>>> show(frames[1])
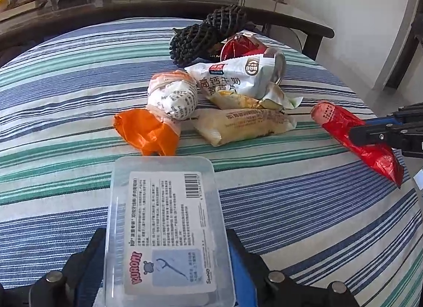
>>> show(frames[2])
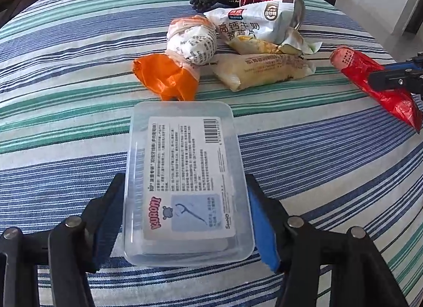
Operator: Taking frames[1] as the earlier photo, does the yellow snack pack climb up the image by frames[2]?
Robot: yes
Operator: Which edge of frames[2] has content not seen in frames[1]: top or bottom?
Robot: bottom
